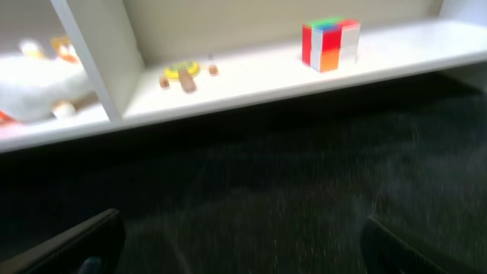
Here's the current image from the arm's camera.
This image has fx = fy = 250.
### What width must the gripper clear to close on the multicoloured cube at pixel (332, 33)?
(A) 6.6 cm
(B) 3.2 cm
A

